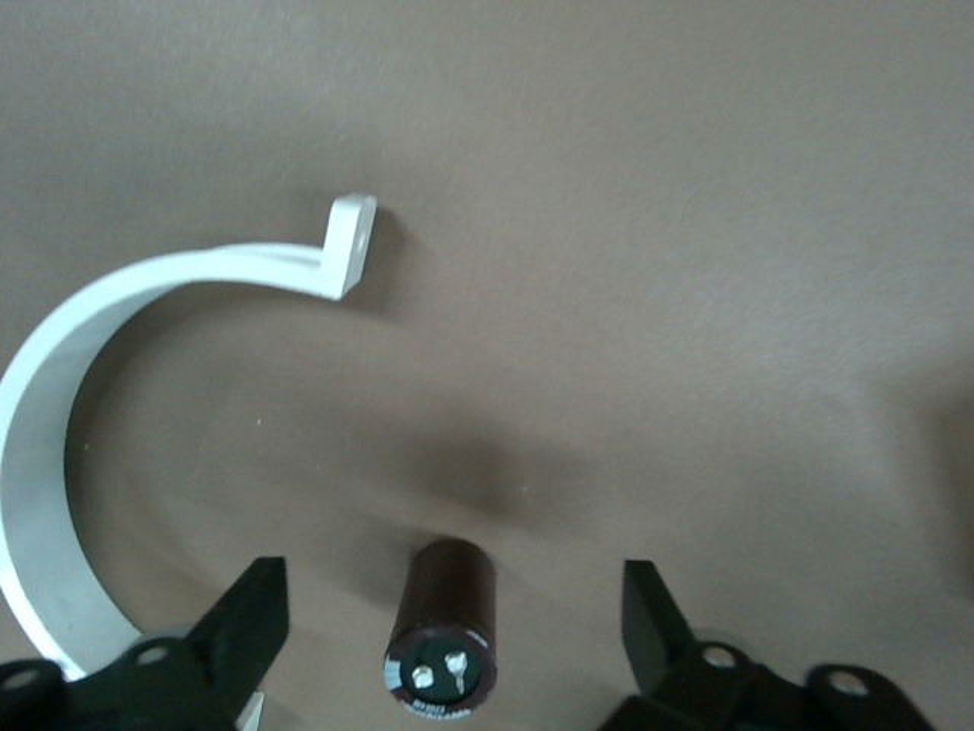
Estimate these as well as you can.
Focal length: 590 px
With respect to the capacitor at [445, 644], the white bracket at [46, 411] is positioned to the left in the frame.
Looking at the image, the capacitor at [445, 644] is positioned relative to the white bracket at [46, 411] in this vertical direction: down.
